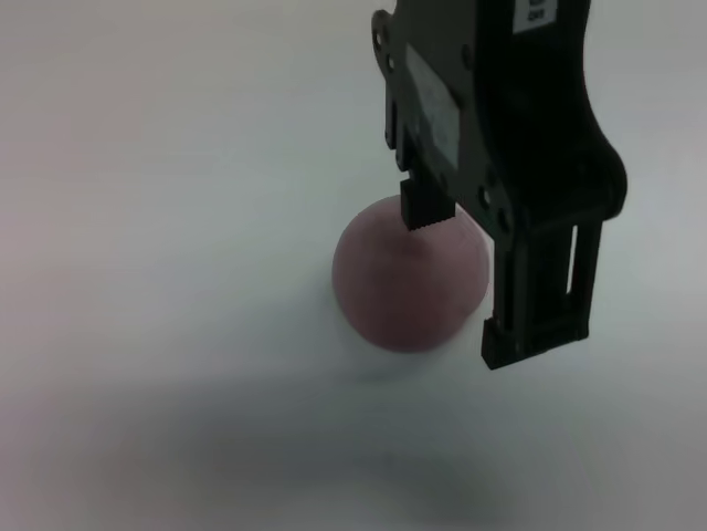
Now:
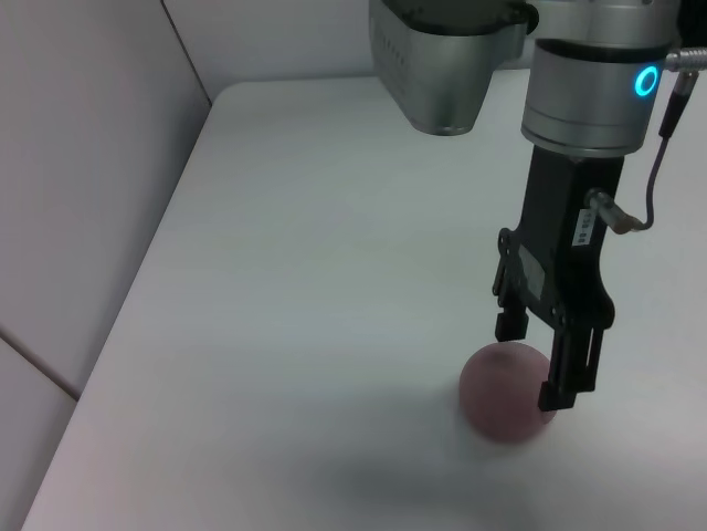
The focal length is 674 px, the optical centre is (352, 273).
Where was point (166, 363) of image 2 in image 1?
out of view
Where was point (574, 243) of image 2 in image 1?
[520, 26]
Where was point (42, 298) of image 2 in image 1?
out of view
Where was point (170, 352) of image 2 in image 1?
out of view
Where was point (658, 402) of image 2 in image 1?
[667, 251]
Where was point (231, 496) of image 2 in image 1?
[55, 494]
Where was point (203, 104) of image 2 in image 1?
out of view
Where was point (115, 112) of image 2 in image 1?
out of view
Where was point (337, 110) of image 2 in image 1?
out of view
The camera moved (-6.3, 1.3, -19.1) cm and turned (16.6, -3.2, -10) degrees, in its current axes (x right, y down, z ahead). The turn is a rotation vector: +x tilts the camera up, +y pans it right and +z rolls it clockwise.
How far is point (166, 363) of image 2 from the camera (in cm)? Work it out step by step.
In image 1: out of view, so can't triangulate
Depth ~ 57.1 cm
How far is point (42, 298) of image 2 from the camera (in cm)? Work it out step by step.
In image 1: out of view, so can't triangulate
Depth ~ 56.6 cm
